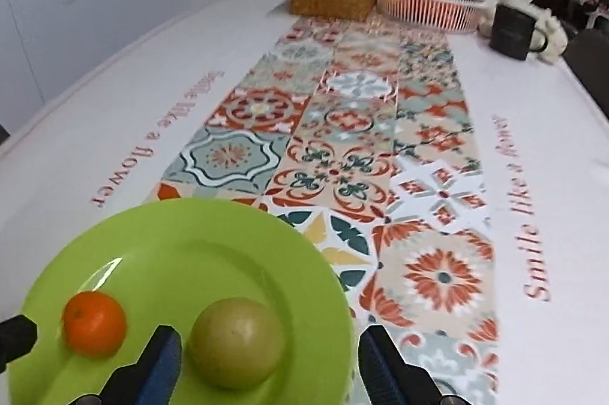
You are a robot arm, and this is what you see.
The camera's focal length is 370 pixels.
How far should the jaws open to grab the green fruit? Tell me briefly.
I'd say 4.8 centimetres.
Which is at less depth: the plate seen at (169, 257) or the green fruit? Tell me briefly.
Should be the green fruit.
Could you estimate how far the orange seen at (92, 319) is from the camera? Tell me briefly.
Close to 19.4 centimetres.
